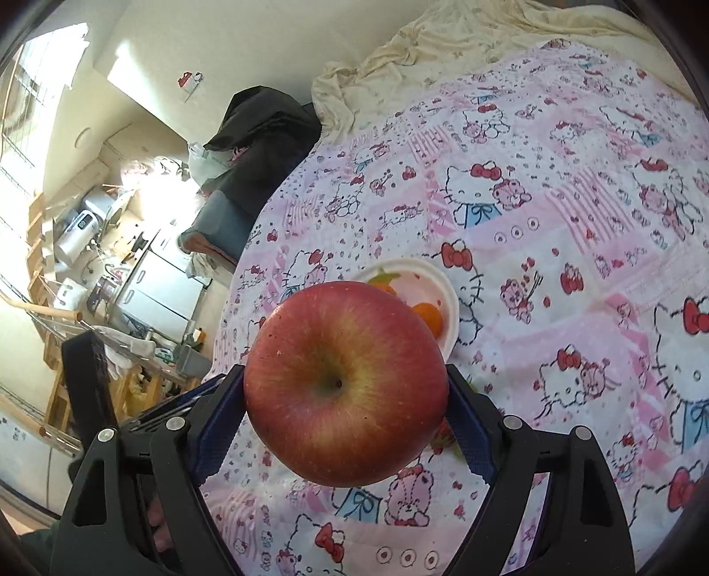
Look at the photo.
The camera sees the large red-yellow apple at [345, 381] at a depth of 8.8 centimeters.
The point at [196, 477] and the point at [281, 133] differ in depth, and the closer of them is the point at [196, 477].
As the crow flies, the large red-yellow apple at [345, 381] to the point at [212, 186] is 87.9 centimeters.
Measured point to point, the point at [281, 133] and the point at [410, 149] are 79.6 centimeters apart.
Depth-wise, of the point at [410, 149] and the point at [348, 393], the nearer is the point at [348, 393].
The estimated depth of the point at [212, 186] from the camera is 75.9 centimeters.
Between the point at [273, 159] and the point at [438, 504], the object deeper in the scene is the point at [273, 159].
In the real scene, the point at [348, 393] and the point at [196, 477] are separated by 5.5 centimeters, point to point.
